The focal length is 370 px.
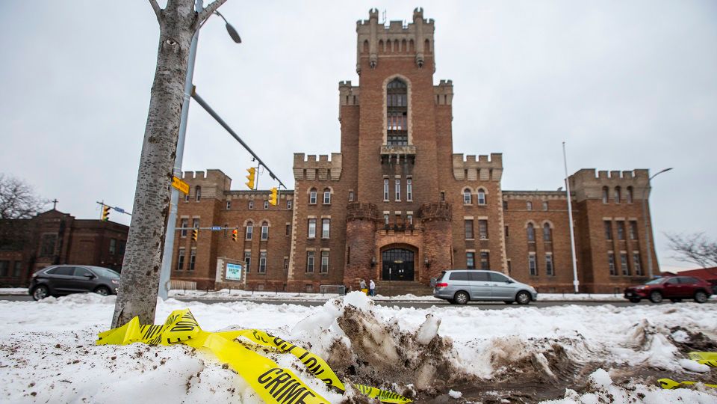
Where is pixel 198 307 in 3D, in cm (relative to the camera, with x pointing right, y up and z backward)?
(-338, -222, -792)

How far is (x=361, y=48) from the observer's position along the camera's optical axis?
39.1 m

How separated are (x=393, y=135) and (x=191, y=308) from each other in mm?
33176

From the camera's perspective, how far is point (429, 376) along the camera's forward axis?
3773 mm

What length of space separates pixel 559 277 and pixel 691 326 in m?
34.9

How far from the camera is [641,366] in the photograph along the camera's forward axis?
15.4 feet

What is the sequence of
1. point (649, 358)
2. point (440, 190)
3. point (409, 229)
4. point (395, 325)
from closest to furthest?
1. point (395, 325)
2. point (649, 358)
3. point (409, 229)
4. point (440, 190)

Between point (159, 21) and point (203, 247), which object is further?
point (203, 247)

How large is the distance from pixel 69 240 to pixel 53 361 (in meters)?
53.3

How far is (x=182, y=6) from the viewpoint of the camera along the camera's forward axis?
4473 mm

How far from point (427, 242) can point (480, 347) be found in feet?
90.6

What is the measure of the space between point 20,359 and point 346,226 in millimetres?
34839

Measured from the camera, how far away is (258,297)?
21922 mm

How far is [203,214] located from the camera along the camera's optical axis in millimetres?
40031

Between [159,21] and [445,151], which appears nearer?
[159,21]

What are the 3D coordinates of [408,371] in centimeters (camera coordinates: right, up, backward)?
(50, -169, -374)

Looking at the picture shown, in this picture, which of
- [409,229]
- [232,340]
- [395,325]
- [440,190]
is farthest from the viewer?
[440,190]

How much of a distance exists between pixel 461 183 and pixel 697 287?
21.6m

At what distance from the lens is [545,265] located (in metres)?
38.2

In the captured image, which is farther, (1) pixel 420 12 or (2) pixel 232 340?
(1) pixel 420 12

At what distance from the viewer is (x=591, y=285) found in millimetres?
37219

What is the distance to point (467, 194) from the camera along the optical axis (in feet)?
127

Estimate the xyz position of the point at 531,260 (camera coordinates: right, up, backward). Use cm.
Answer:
(1773, -601, -3844)
